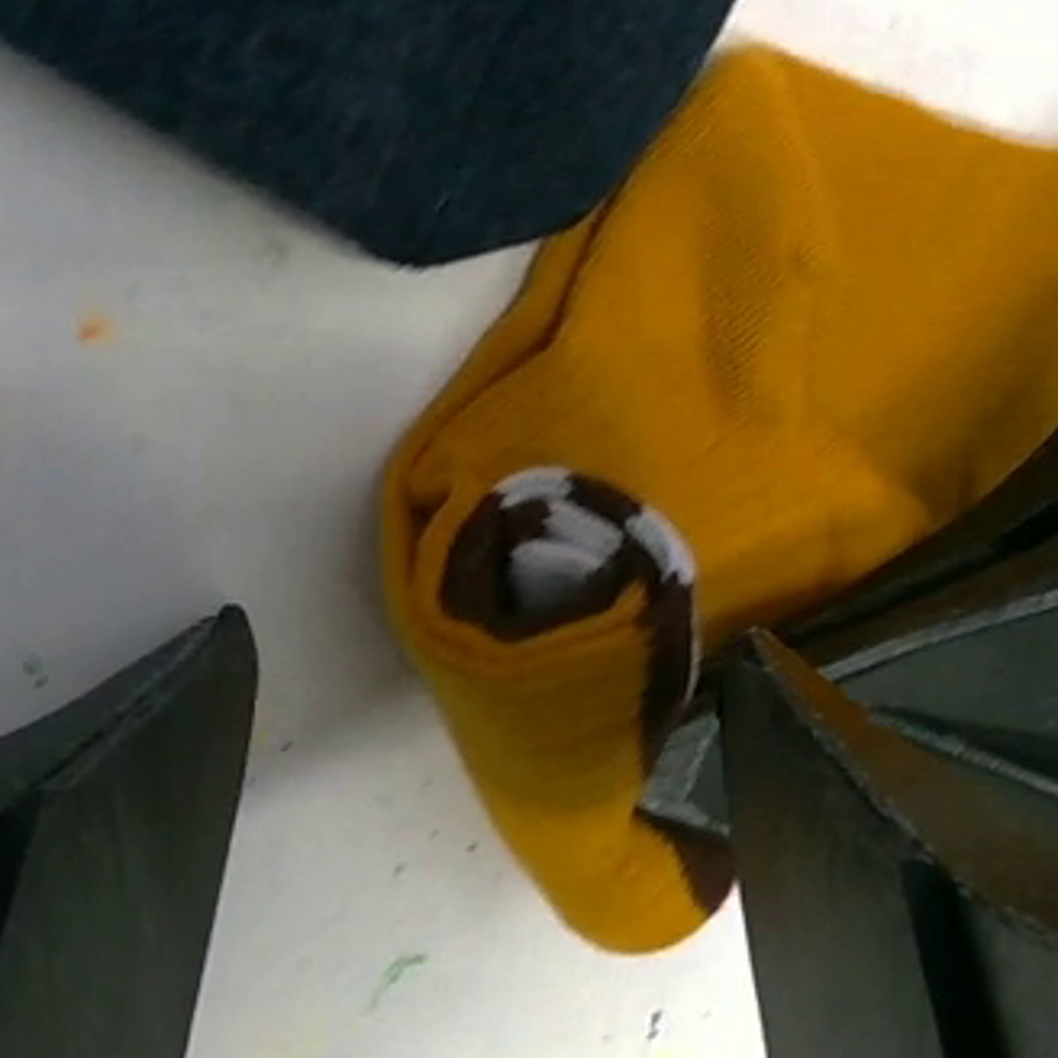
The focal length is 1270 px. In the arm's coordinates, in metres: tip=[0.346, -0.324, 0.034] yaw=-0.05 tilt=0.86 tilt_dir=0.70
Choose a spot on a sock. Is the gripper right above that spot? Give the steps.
Sock: pixel (837, 308)
Where the gripper would land: (431, 621)
Offset right in the image ~ 0.077 m
Offset up in the image ~ 0.030 m
Image right, in the arm's axes = (cos(yaw), sin(yaw)) = (cos(-0.05), sin(-0.05)) = (0.999, -0.050)
Image up, in the arm's axes = (-sin(yaw), cos(yaw)) = (0.050, 0.999)
Move = offset right * image right + offset up * image up = 0.077 * (0.999, -0.050) + 0.030 * (0.050, 0.999) = (0.078, 0.026) m
Goal = tip + move = (0.346, -0.324) + (0.078, 0.026) = (0.424, -0.298) m
Distance to move = sqrt(0.078**2 + 0.026**2) = 0.082 m
Lined up (within 0.02 m)? 0.082 >= 0.02, so no
